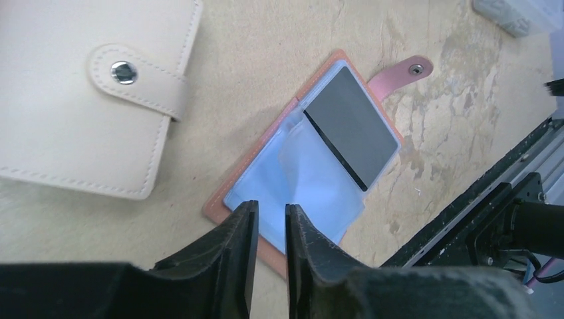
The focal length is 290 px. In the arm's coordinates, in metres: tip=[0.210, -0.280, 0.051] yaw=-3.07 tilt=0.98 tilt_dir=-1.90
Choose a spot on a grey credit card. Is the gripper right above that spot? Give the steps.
Grey credit card: at (351, 126)
Going straight down, the gripper lands at: (239, 200)
Gap right in the image ≈ 0.085 m
Gap up in the image ≈ 0.053 m
Image right, in the arm's axes = (cos(yaw), sin(yaw)) = (cos(-3.07), sin(-3.07)) = (-0.997, -0.072)
Image up, in the arm's axes = (-sin(yaw), cos(yaw)) = (0.072, -0.997)
Move = gap right · image right + gap up · image up = 0.085 · (-0.997, -0.072) + 0.053 · (0.072, -0.997) = (-0.081, -0.059) m
Goal = tip + move = (0.210, -0.280) + (-0.081, -0.059) = (0.129, -0.339) m
Distance to move = √((-0.081)² + (-0.059)²) = 0.100 m
Lined up (within 0.02 m)? 0.100 ≥ 0.02, so no
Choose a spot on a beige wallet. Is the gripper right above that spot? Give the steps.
Beige wallet: at (94, 53)
Going straight down, the gripper lands at: (239, 200)
Gap right in the image ≈ -0.078 m
Gap up in the image ≈ 0.067 m
Image right, in the arm's axes = (cos(yaw), sin(yaw)) = (cos(-3.07), sin(-3.07)) = (-0.997, -0.072)
Image up, in the arm's axes = (-sin(yaw), cos(yaw)) = (0.072, -0.997)
Move = gap right · image right + gap up · image up = -0.078 · (-0.997, -0.072) + 0.067 · (0.072, -0.997) = (0.083, -0.061) m
Goal = tip + move = (0.210, -0.280) + (0.083, -0.061) = (0.293, -0.341) m
Distance to move = √(0.083² + (-0.061)²) = 0.103 m
Lined up (within 0.02 m)? 0.103 ≥ 0.02, so no
